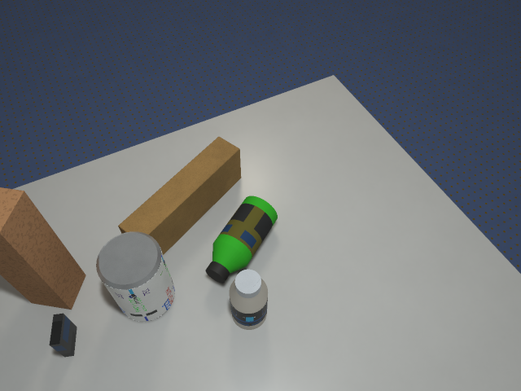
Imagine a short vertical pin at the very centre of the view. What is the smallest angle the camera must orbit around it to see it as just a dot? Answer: 35°
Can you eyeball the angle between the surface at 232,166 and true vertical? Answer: 0°
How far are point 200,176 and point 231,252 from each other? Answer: 12.1 cm
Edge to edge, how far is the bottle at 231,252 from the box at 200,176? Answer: 4.5 cm
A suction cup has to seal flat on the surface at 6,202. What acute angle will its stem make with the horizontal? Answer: 90°
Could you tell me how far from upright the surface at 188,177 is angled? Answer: 90°
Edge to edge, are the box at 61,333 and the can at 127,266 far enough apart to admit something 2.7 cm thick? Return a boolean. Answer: True
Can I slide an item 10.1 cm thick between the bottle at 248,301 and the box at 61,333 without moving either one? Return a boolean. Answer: True
